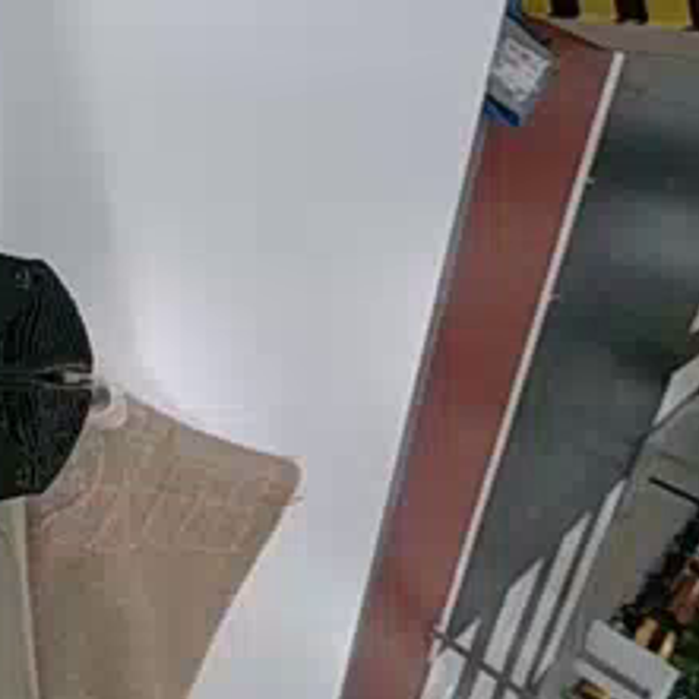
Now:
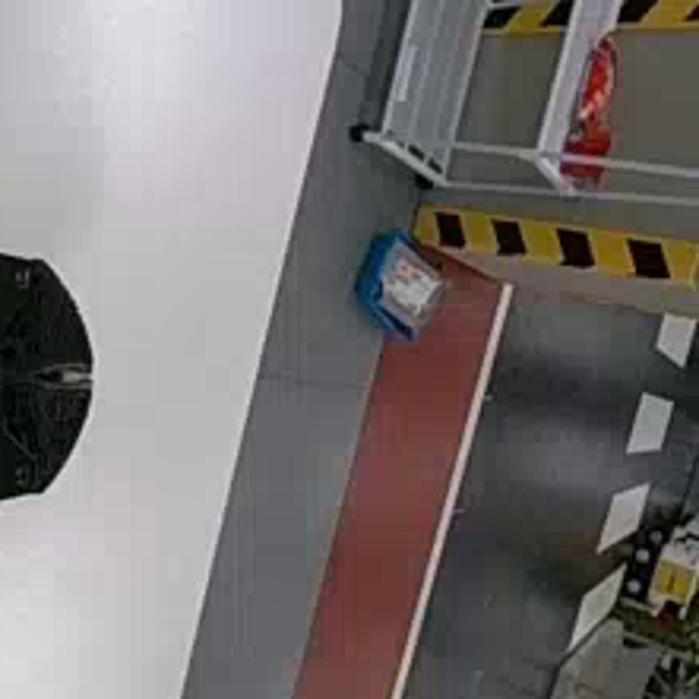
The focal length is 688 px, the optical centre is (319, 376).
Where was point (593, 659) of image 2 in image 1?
[677, 433]
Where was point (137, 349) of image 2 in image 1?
[377, 202]
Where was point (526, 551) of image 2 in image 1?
[619, 334]
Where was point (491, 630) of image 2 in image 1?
[581, 408]
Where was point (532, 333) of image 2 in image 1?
[643, 105]
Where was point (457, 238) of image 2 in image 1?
[570, 9]
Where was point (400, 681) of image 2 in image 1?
[495, 454]
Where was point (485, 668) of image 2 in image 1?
[573, 442]
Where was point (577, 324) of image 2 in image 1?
[692, 90]
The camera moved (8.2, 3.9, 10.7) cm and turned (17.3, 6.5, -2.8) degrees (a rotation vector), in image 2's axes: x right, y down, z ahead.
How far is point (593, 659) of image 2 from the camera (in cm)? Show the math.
Match in image 1: (677, 433)
Lens distortion: small
Corrected for the turn = (677, 433) rotated by (-17.3, -6.5, 2.8) degrees = (597, 662)
Parallax in x = 597 - 593 = 4 px, too small to triangulate
Depth ≈ 686.9 cm
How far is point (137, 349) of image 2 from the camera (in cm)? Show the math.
Match in image 1: (377, 202)
Lens distortion: small
Corrected for the turn = (377, 202) rotated by (-17.3, -6.5, 2.8) degrees = (301, 415)
Parallax in x = 301 - 137 = 164 px
Pixels from centre = 301 - 319 = -18 px
Depth = (focal length * move right - pixels from centre * move ahead) / parallax = (688 * 8.2 - (-18) * 10.7) / 164 = (5641.6 - (-192.6)) / 164 = 5834.2 / 164 = 35.6 cm
